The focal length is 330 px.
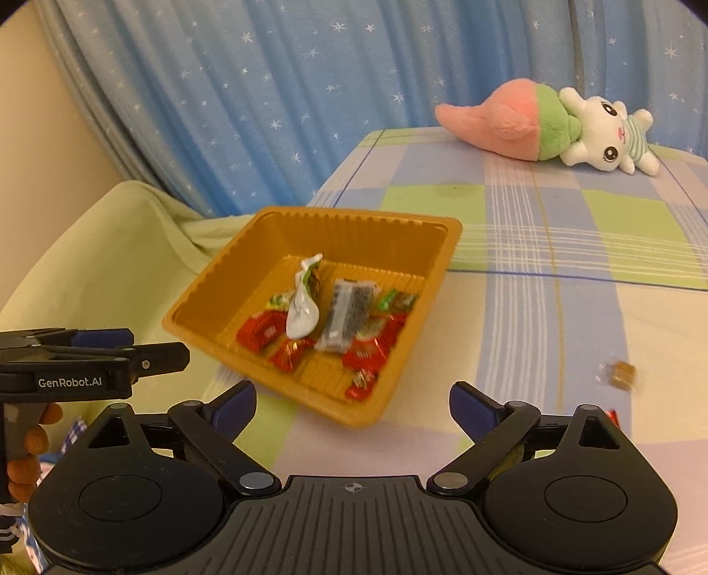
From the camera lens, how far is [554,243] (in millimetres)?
324

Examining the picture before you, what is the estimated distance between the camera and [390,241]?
0.34m

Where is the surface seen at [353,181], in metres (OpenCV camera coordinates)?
(0.001, -0.211, 0.533)

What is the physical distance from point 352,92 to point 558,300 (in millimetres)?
653

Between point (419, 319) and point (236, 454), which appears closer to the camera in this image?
point (236, 454)

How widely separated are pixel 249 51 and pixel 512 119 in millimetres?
636

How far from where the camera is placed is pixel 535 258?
0.32 meters

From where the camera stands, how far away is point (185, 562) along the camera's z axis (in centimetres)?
3.3

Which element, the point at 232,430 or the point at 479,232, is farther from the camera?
the point at 479,232

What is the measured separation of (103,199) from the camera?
0.88m

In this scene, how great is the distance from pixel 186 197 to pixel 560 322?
122.8cm

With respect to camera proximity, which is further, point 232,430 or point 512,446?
point 232,430

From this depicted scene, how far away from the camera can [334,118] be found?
73.7 cm

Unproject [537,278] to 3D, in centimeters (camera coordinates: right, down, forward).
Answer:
(19.1, -2.9, 30.4)

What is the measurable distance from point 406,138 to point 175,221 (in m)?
0.89

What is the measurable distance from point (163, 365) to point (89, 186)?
4.293 ft

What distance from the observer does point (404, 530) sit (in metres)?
0.04

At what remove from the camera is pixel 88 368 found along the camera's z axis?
121 mm

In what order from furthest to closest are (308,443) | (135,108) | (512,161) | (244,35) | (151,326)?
1. (151,326)
2. (135,108)
3. (244,35)
4. (512,161)
5. (308,443)

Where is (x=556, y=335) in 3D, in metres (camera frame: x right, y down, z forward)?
(0.184, 0.027, 0.259)

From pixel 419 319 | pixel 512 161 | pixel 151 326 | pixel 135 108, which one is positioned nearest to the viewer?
pixel 419 319

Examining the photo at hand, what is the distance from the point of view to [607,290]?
26.5cm

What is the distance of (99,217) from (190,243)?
36.3 centimetres
